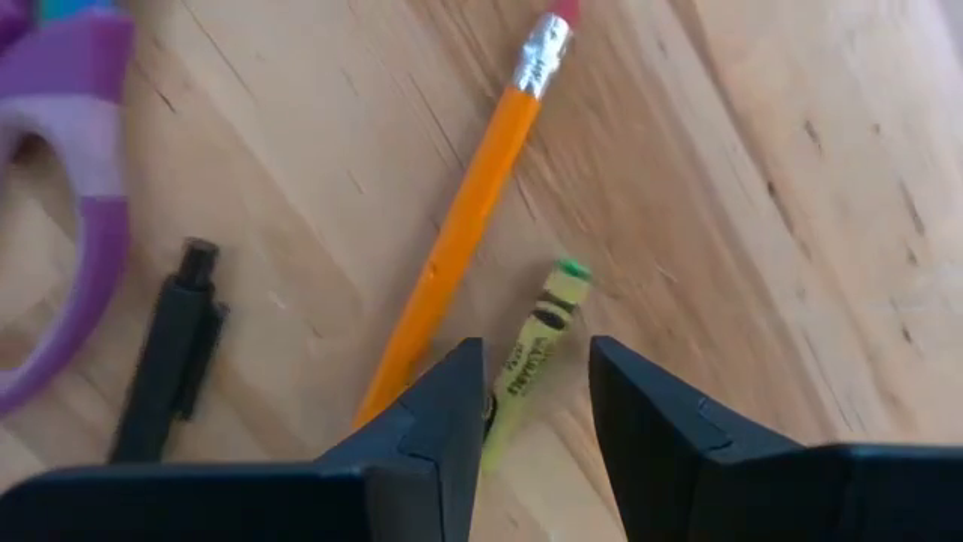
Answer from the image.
Question: The gripper should point straight at the orange pencil at (468, 226). How far must it move in each in-plane direction? Report lengths in millimetres.
Answer: left 15mm, up 29mm

Question: Please give the three-axis offset from the jaws to the yellow-green crayon at (537, 350). Report lengths in millimetres.
Answer: right 1mm, up 0mm, forward 2mm

Question: teleop check: sideways distance from claw to the dark pen at (170, 350)? Report lengths in millimetres.
Answer: left 80mm

Question: I'd like to know the vertical offset, gripper frame, from my fingers' line to the dark pen at (170, 350). Report lengths in millimetres.
Answer: up 3mm

